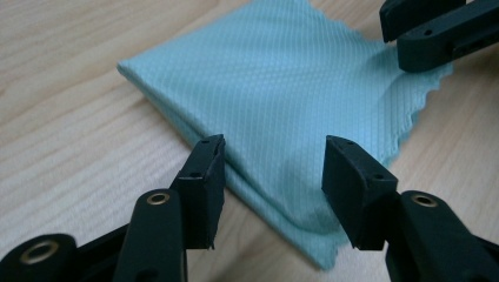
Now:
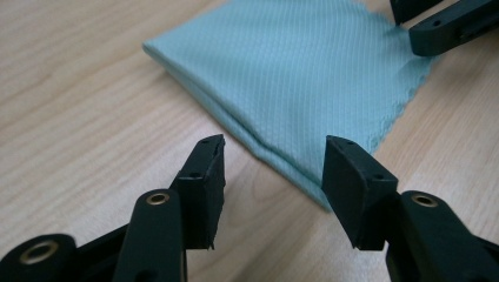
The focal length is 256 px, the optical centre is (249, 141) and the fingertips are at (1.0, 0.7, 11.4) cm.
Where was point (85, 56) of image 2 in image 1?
[49, 72]
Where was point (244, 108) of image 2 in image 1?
[234, 146]
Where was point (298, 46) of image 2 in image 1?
[294, 73]
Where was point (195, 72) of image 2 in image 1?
[179, 102]
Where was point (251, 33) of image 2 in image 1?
[244, 56]
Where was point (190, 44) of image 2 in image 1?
[173, 67]
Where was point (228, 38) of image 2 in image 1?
[218, 61]
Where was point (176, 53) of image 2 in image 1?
[157, 79]
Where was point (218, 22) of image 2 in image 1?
[206, 43]
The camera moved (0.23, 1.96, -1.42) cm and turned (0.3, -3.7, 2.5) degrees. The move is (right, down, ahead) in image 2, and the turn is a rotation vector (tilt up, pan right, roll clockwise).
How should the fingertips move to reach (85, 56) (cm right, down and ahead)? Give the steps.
In image 1: (49, 72)
Lens distortion: small
With the camera's turn undone = (49, 72) rotated by (-0.3, 3.7, -2.5) degrees = (72, 85)
Shift in y = 85 - 56 = 29 px
Pixels from centre = 85 - 141 = -56 px
Depth = (focal length * move down - pixels from centre * move ahead) / shift = (256 * 1.96 - (-56) * (-1.42)) / 29 = (501.76 - 79.52) / 29 = 422.24 / 29 = 14.6 cm
Right of the camera: about -9.5 cm
Down from the camera: about -4.9 cm
Offset = (right, down, depth) - fingertips = (-9.5, -4.9, 14.6) - (1.0, 0.7, 11.4) = (-10.5, -5.6, 3.2) cm
If I closed now, would that point be between the fingertips? no
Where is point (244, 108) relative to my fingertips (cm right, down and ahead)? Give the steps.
In image 1: (234, 146)
Lens distortion: small
With the camera's turn undone = (234, 146) rotated by (-0.3, 3.7, -2.5) degrees = (251, 148)
Shift in y = 148 - 108 = 40 px
Pixels from centre = 148 - 141 = 7 px
Depth = (focal length * move down - pixels from centre * move ahead) / shift = (256 * 1.96 - 7 * (-1.42)) / 40 = (501.76 - (-9.94)) / 40 = 511.7 / 40 = 12.8 cm
Right of the camera = (x - centre x) * depth / focal length = (244 - 249) * 12.8 / 256 = -0.2 cm
Down from the camera = (y - centre y) * depth / focal length = (108 - 141) * 12.8 / 256 = -1.7 cm
Offset = (right, down, depth) - fingertips = (-0.2, -1.7, 12.8) - (1.0, 0.7, 11.4) = (-1.2, -2.4, 1.4) cm
If I closed now, would that point be between the fingertips? no
